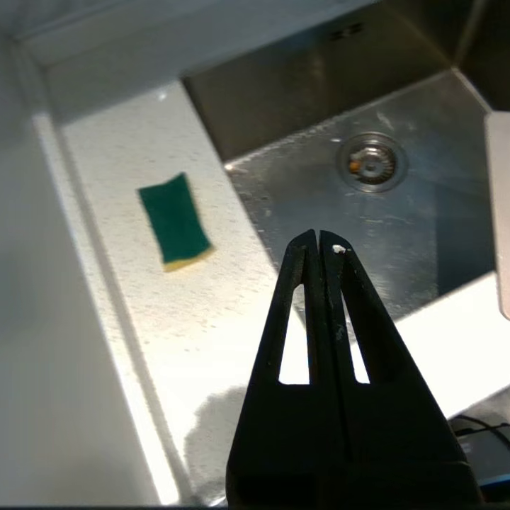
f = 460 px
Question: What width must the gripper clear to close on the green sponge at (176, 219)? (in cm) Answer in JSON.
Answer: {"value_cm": 5.0}

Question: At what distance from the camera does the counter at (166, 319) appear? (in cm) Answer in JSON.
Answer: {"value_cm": 46.1}

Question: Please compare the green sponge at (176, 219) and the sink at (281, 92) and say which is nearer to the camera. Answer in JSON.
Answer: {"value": "green sponge"}

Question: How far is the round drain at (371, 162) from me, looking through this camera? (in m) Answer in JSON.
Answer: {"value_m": 0.794}

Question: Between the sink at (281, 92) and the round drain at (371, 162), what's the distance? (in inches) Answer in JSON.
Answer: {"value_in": 7.9}

